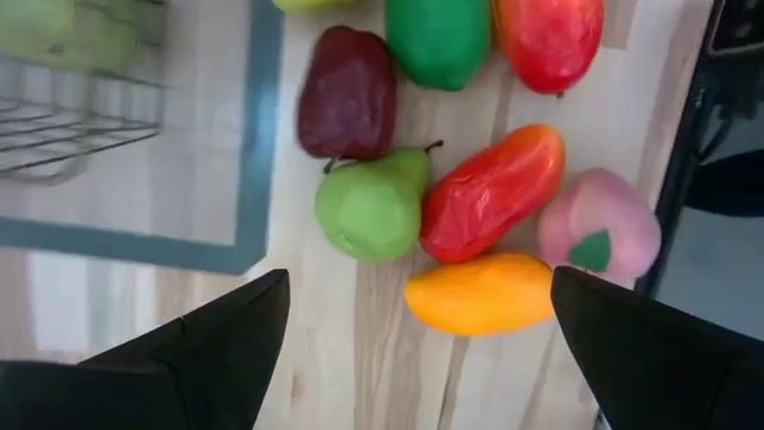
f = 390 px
Question: Is the maroon fruit at <347, 92> located at a straight-line distance greater than 10 inches from the gripper's fingertips?
Answer: No.

Question: gripper close to the red-orange mango at <492, 190>: should it move right or left to line up?
Answer: Right.

Question: Without moving the pink peach at <601, 225>, would the gripper need to be moved left to get in line with it?
Answer: No.

Question: Picture-wise, does getting the maroon fruit at <347, 92> to the pink peach at <601, 225> require moving it down or up?
Answer: Down.

